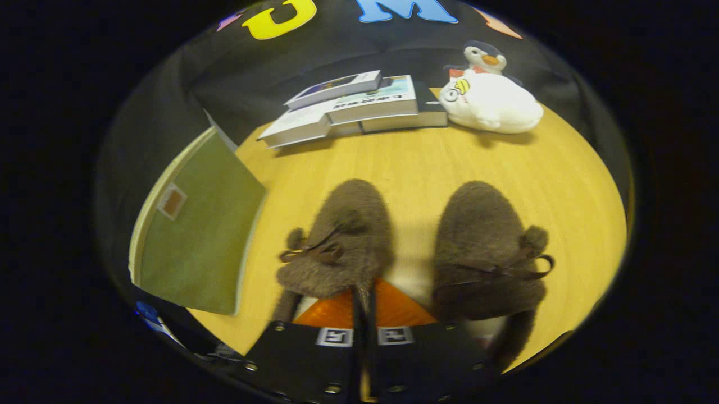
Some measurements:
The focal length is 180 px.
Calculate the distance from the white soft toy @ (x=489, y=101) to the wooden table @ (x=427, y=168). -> 17.1 cm
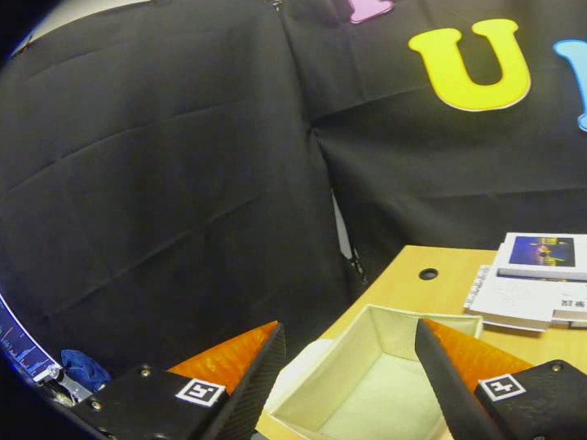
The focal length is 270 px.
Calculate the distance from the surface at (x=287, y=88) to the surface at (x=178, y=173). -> 52.4 cm
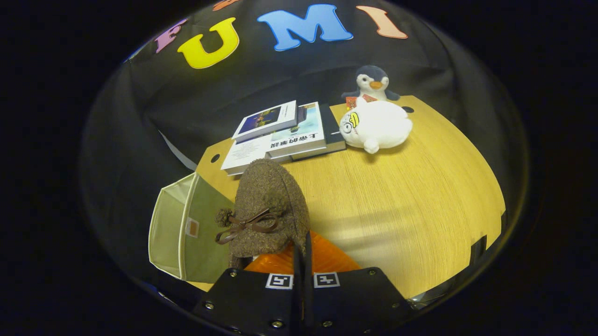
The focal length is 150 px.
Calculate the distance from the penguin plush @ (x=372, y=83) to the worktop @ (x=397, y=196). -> 34.6 cm
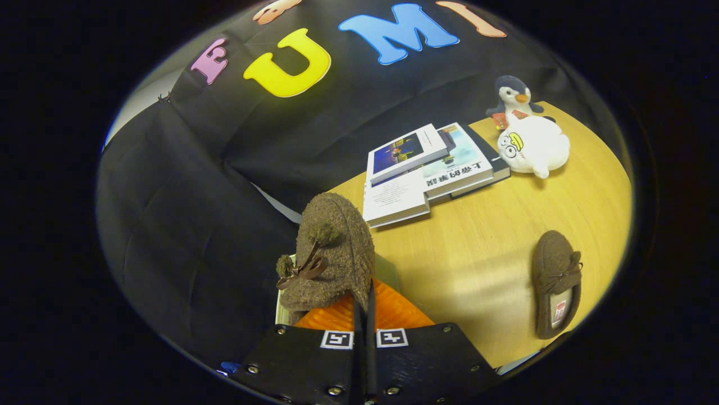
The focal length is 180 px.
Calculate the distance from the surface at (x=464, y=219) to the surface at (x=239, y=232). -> 92.6 cm
